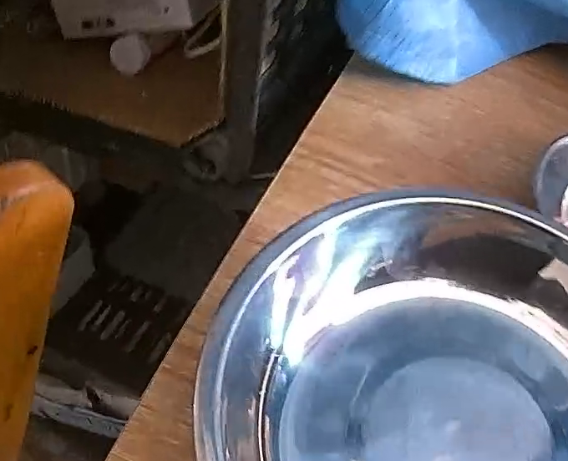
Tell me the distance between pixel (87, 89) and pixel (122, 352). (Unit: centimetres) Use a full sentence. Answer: Taking depth into account, pixel (87, 89) and pixel (122, 352) are 32.1cm apart.
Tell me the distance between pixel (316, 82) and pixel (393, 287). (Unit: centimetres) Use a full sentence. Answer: Taking depth into account, pixel (316, 82) and pixel (393, 287) are 23.9cm apart.
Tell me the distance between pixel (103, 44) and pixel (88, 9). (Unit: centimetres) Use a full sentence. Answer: Taking depth into account, pixel (103, 44) and pixel (88, 9) are 3.0cm apart.
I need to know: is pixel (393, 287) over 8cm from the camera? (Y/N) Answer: Y
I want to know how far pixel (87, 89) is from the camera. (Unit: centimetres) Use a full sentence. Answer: The estimated depth of pixel (87, 89) from the camera is 37.4cm.
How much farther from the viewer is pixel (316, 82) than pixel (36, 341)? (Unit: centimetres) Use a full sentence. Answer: Pixel (316, 82) is farther from the camera than pixel (36, 341) by 13.8cm.
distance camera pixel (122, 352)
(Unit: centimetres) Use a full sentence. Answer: Pixel (122, 352) has a depth from the camera of 61.1cm.
